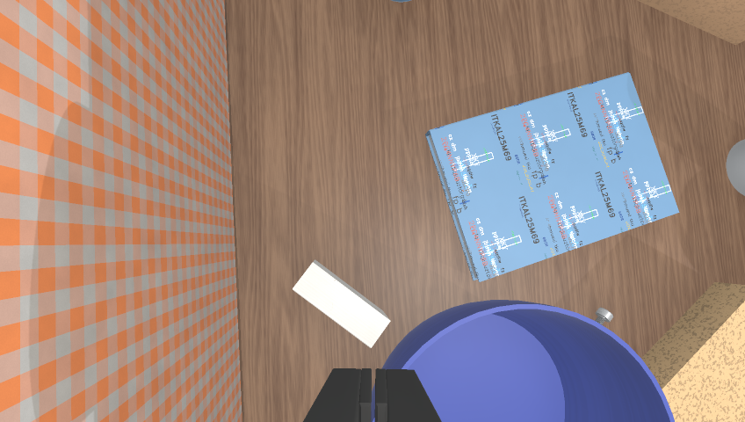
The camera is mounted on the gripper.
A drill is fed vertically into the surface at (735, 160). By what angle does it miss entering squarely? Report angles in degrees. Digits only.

90

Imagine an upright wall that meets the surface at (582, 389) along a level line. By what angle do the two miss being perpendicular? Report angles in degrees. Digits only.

73

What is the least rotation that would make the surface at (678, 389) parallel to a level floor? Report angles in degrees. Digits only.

12

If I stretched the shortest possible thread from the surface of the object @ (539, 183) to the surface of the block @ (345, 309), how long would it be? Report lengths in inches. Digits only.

2.9

